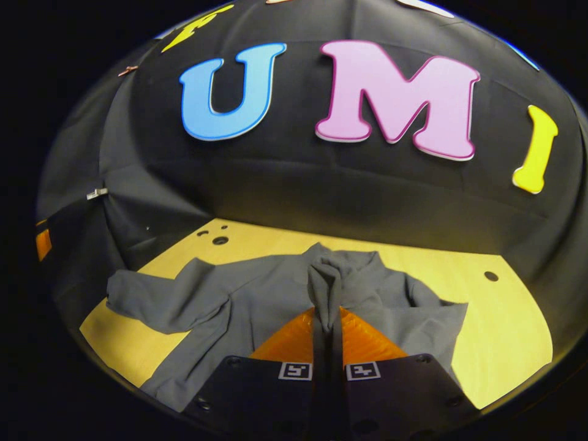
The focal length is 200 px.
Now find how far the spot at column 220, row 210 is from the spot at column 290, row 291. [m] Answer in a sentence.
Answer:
The real-world distance between the spot at column 290, row 291 and the spot at column 220, row 210 is approximately 0.408 m.
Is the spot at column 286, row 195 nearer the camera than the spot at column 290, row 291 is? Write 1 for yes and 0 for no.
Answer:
0
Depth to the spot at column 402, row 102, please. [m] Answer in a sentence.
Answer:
From the lens, the spot at column 402, row 102 is about 0.278 m away.
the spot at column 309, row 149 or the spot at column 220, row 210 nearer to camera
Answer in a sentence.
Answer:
Of the spot at column 309, row 149 and the spot at column 220, row 210, the shallower in depth is the spot at column 309, row 149.
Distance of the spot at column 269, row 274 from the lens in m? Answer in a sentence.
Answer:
The range from the camera to the spot at column 269, row 274 is 0.422 m.
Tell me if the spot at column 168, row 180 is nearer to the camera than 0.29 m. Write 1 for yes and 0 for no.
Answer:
0
